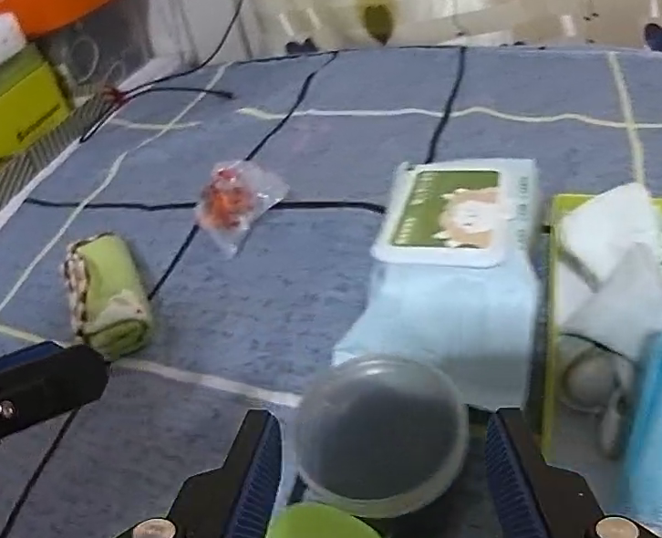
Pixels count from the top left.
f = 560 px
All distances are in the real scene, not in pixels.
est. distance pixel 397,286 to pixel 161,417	160 millimeters
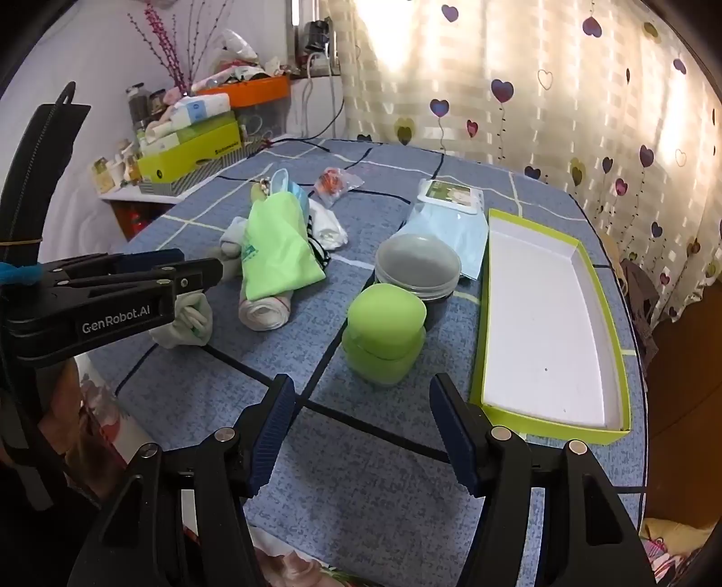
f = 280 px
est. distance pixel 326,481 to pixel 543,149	779 millimeters
